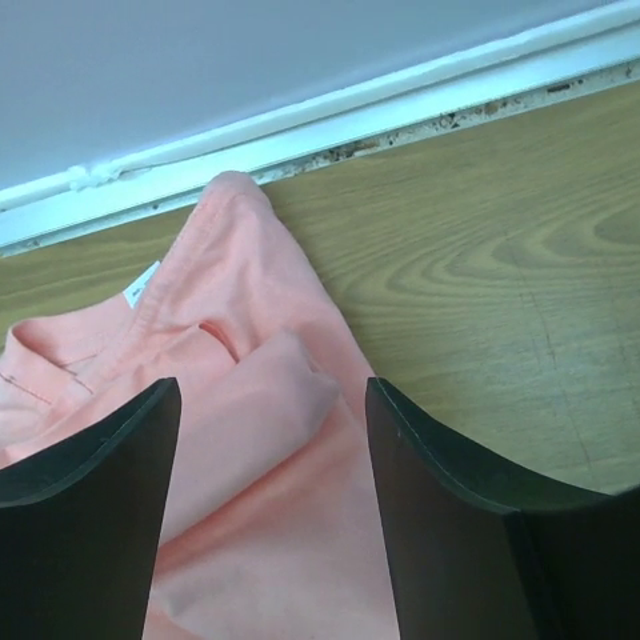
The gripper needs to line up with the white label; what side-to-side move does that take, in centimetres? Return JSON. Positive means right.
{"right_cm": -7.3}
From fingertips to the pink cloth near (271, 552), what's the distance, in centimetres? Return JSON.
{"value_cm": 7.1}
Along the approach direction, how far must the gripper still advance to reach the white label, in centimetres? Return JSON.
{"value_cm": 10.1}
